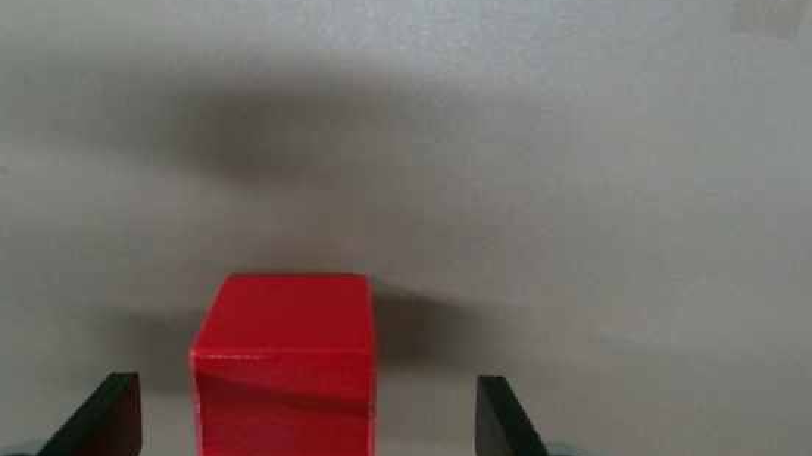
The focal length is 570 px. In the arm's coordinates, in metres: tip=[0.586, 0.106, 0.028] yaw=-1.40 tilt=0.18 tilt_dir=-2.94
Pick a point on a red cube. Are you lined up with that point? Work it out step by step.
Red cube: pixel (284, 389)
Going straight down, the gripper lands at: (310, 388)
Gap right in the image ≈ -0.005 m
Gap up in the image ≈ 0.011 m
Image right, in the arm's axes = (cos(yaw), sin(yaw)) = (cos(-1.40), sin(-1.40)) = (0.170, -0.985)
Image up, in the arm's axes = (-sin(yaw), cos(yaw)) = (0.985, 0.170)
Move = gap right × image right + gap up × image up = -0.005 × (0.170, -0.985) + 0.011 × (0.985, 0.170) = (0.010, 0.007) m
New position = tip + move = (0.586, 0.106) + (0.010, 0.007) = (0.596, 0.113) m
Length of the move = √(0.010² + 0.007²) = 0.012 m
Lined up (within 0.02 m)? 0.012 < 0.02, so yes
